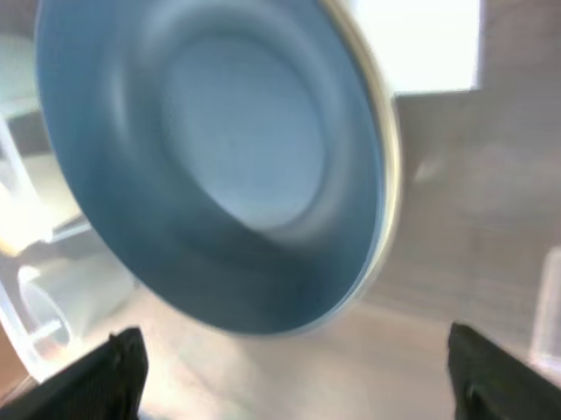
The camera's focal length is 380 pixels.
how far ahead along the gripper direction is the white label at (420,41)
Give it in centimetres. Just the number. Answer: 11.9
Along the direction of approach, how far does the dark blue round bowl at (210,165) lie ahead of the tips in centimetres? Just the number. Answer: 16.4
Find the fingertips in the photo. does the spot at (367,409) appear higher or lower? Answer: lower
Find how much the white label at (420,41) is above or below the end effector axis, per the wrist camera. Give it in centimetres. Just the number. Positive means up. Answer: 6.9
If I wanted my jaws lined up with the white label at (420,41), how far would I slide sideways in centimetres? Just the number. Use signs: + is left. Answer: -6.0
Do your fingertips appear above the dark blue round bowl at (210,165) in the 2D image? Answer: no
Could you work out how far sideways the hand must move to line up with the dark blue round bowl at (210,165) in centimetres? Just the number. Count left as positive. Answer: 5.1
